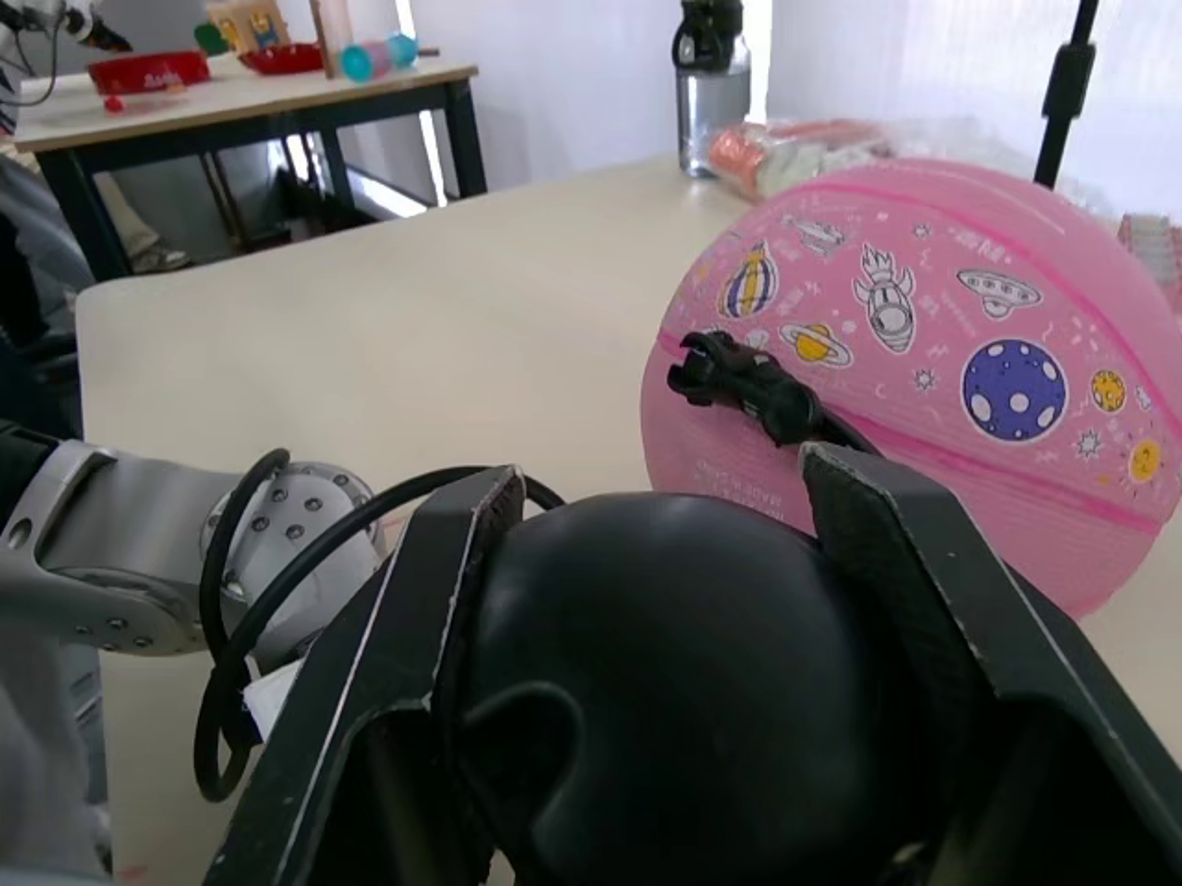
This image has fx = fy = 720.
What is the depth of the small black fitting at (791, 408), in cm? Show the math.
Real span ≈ 5.3 cm
Opposite edges: (686, 357), (877, 450)
Apparent span = sqrt((877 - 686)^2 + (450 - 357)^2) = 212 px
Distance = focal length * real span / apparent span = 720 * 5.3 / 212 = 18.0 cm
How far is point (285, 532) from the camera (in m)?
0.238
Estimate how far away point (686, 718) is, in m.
0.060
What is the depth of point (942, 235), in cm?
19.6
